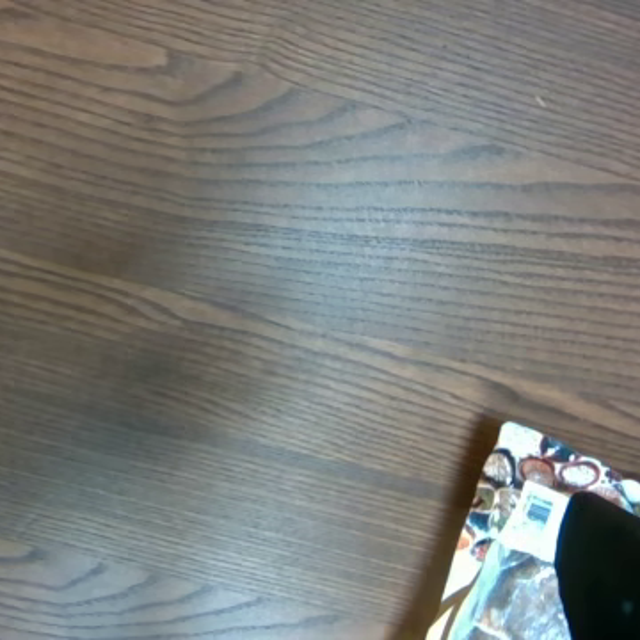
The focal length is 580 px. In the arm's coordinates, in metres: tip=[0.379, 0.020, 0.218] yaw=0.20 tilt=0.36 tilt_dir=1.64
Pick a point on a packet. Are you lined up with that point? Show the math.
Packet: pixel (500, 603)
Going straight down, the gripper lands at: (223, 343)
Gap right in the image: about 0.168 m
Gap up in the image: about -0.158 m
Image right, in the arm's axes = (cos(yaw), sin(yaw)) = (cos(0.20), sin(0.20)) = (0.980, 0.199)
Image up, in the arm's axes = (-sin(yaw), cos(yaw)) = (-0.199, 0.980)
Move = gap right * image right + gap up * image up = 0.168 * (0.980, 0.199) + (-0.158) * (-0.199, 0.980) = (0.196, -0.121) m
Goal = tip + move = (0.379, 0.020) + (0.196, -0.121) = (0.575, -0.101) m
Distance to move = sqrt(0.196^2 + (-0.121)^2) = 0.230 m
Lined up (within 0.02 m)? 0.230 >= 0.02, so no
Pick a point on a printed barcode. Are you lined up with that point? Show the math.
Printed barcode: pixel (539, 505)
Going straight down, the gripper lands at: (223, 343)
Gap right in the image: about 0.186 m
Gap up in the image: about -0.095 m
Image right, in the arm's axes = (cos(yaw), sin(yaw)) = (cos(0.20), sin(0.20)) = (0.980, 0.199)
Image up, in the arm's axes = (-sin(yaw), cos(yaw)) = (-0.199, 0.980)
Move = gap right * image right + gap up * image up = 0.186 * (0.980, 0.199) + (-0.095) * (-0.199, 0.980) = (0.201, -0.056) m
Goal = tip + move = (0.379, 0.020) + (0.201, -0.056) = (0.580, -0.036) m
Distance to move = sqrt(0.201^2 + (-0.056)^2) = 0.209 m
Lined up (within 0.02 m)? 0.209 >= 0.02, so no
